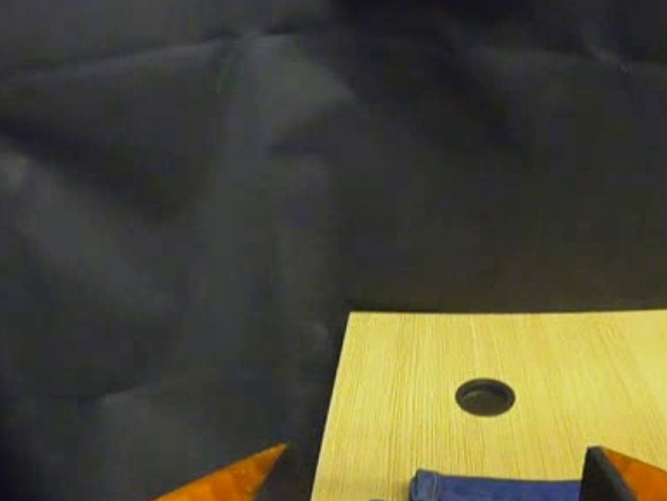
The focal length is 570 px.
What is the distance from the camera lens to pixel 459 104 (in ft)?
1.51

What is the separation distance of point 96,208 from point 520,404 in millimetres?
448

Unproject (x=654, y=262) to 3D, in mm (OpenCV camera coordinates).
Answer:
(349, 19, 535)

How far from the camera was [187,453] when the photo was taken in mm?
613

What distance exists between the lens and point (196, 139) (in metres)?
0.48

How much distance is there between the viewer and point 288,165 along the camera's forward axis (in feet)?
1.66

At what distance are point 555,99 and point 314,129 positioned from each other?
0.22m

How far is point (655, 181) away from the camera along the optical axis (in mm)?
472

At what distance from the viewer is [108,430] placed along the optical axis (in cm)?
57.1

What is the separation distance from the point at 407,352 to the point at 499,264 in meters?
0.14

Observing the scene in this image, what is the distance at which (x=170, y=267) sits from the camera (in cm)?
53.8

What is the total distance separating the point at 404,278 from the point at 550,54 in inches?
11.66

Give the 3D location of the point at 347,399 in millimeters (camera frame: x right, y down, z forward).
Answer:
(9, 161, 510)

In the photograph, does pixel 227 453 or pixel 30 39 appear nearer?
pixel 30 39

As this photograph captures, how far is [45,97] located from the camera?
0.42 meters

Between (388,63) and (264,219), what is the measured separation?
0.20m

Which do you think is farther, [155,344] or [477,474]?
[155,344]

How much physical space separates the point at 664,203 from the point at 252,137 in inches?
16.26

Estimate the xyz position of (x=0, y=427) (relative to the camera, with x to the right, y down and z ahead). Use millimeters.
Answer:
(-371, 216, 497)

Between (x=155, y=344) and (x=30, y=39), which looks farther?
(x=155, y=344)

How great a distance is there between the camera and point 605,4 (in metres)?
0.38
